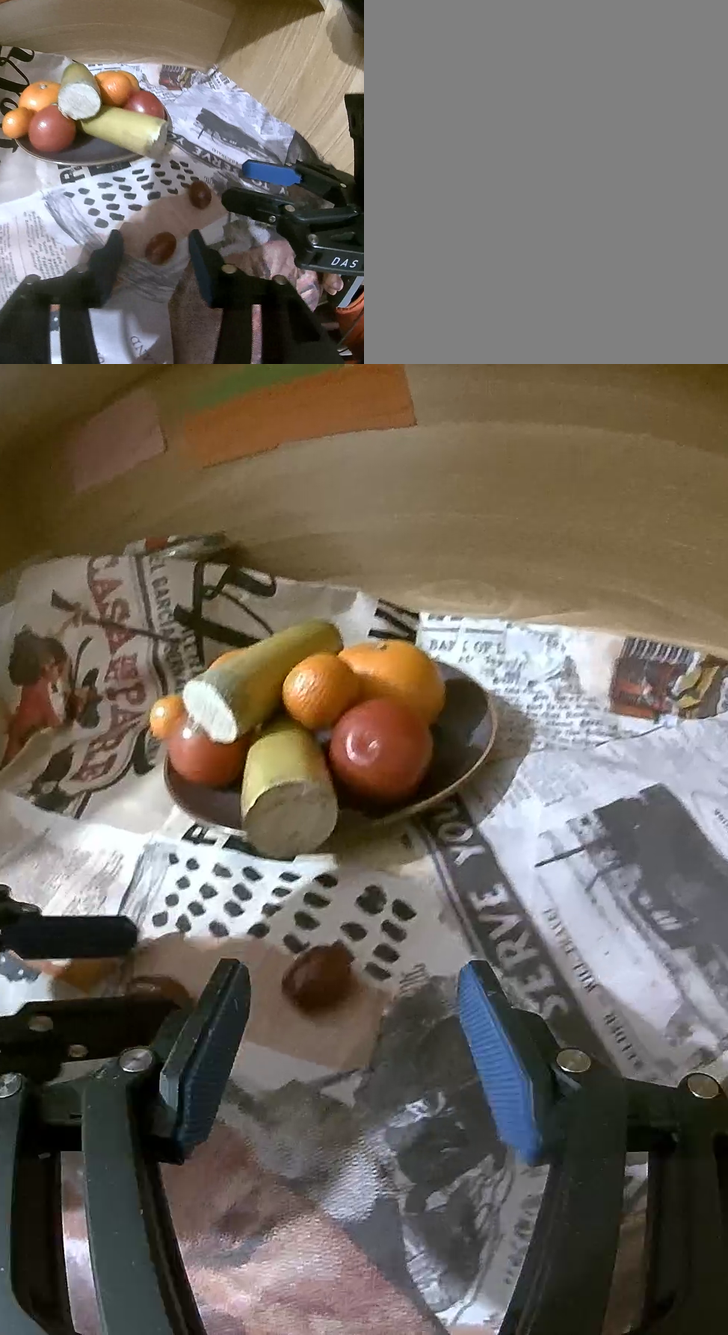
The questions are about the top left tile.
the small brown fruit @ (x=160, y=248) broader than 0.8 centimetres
yes
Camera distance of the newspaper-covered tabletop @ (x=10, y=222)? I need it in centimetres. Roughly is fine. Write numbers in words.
eleven centimetres
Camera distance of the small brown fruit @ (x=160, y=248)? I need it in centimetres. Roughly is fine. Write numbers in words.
eleven centimetres
